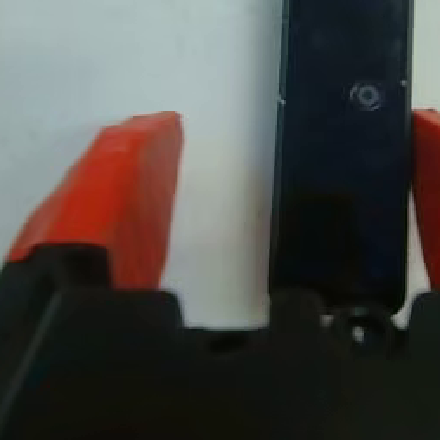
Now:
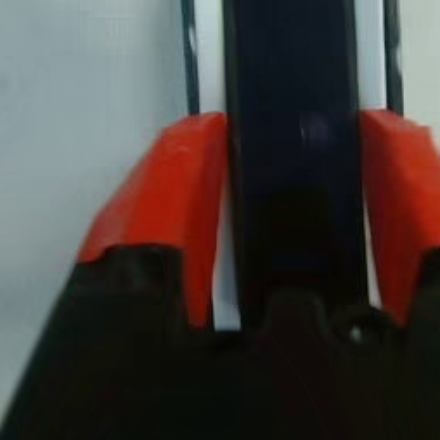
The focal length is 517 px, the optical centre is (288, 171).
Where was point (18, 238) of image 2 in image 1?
out of view
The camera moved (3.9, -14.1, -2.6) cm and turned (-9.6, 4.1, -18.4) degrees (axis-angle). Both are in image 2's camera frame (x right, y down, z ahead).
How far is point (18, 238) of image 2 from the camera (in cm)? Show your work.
Same point in image 1: out of view, so can't triangulate
Depth ≈ 13.9 cm
